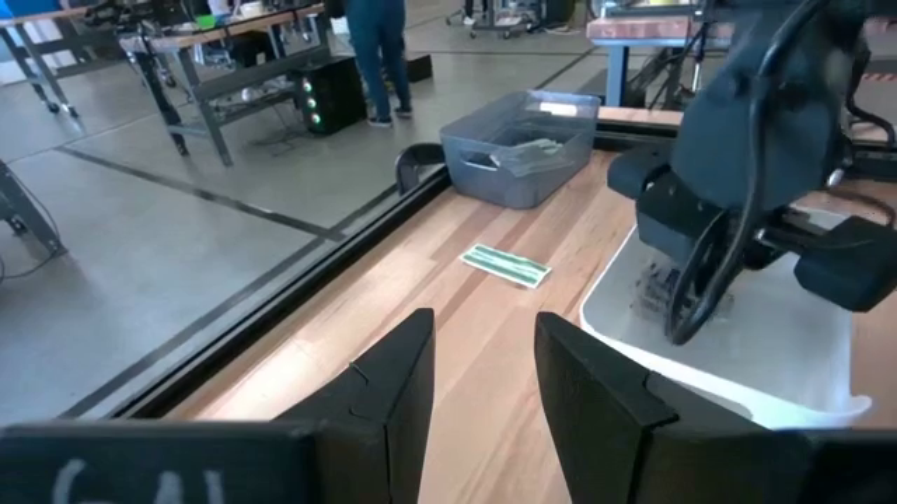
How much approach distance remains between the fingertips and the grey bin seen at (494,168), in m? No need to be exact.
0.43 m
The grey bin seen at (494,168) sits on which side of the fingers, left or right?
right
